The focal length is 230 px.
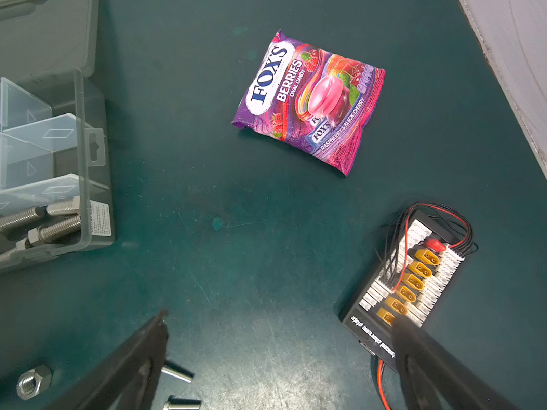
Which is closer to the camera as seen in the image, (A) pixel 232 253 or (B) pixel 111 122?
(A) pixel 232 253

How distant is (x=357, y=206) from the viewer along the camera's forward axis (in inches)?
10.48

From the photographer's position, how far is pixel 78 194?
10.36 inches

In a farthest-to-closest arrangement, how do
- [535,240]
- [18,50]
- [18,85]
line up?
[18,50]
[18,85]
[535,240]

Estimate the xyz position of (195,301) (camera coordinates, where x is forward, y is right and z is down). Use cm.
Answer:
(25.7, -8.5, 9.9)

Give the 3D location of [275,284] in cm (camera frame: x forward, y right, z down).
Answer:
(25.6, 0.3, 8.1)

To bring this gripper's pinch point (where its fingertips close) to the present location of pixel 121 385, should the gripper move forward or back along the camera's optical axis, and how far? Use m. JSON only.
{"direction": "back", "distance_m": 0.024}

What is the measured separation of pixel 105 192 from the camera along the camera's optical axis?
0.27 m

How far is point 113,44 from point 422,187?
45.1cm

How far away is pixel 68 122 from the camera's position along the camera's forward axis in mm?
252

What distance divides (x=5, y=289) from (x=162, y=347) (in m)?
0.31

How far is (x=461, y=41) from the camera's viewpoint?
299 millimetres

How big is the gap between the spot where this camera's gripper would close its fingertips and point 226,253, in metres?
0.18

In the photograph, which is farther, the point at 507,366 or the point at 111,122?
the point at 111,122

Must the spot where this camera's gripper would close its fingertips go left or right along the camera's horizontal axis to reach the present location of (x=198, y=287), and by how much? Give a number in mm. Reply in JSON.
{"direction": "left", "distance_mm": 83}

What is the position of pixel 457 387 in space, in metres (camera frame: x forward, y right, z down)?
(0.061, 0.049, 0.046)

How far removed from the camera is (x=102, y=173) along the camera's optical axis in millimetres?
267

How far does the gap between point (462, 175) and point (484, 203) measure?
37mm

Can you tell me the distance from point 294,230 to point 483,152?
24.4cm

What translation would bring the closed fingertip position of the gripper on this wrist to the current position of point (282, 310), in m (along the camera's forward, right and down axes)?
(0.155, 0.009, 0.058)

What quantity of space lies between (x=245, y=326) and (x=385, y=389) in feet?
0.49

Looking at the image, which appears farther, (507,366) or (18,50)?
(18,50)

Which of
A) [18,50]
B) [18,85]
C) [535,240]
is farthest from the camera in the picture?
[18,50]

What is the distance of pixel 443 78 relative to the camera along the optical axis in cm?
29.0

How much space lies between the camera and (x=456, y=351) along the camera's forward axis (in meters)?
0.23

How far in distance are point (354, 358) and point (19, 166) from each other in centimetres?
40.1

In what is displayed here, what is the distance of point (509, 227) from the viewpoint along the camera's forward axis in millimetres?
252
